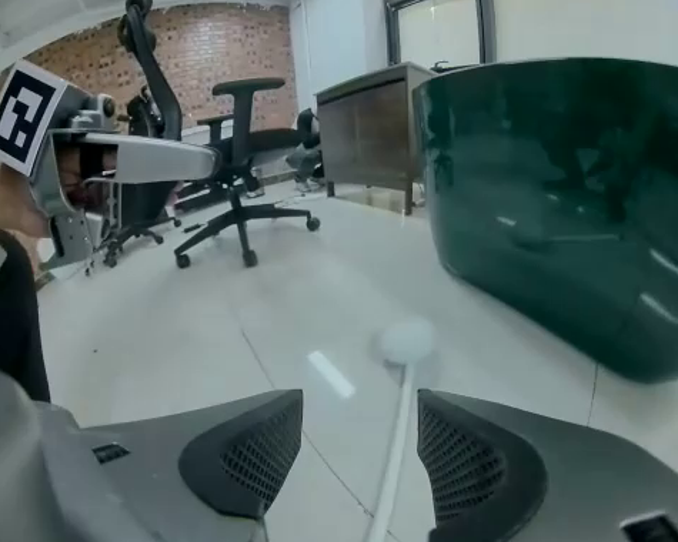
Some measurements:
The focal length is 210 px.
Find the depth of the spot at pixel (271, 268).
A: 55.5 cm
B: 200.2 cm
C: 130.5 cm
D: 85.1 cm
D
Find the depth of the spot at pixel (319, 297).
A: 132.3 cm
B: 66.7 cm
B
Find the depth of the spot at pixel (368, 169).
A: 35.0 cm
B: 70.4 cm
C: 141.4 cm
C
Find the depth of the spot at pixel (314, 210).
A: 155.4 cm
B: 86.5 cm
A
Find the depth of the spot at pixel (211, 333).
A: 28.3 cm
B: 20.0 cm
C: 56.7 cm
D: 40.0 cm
C
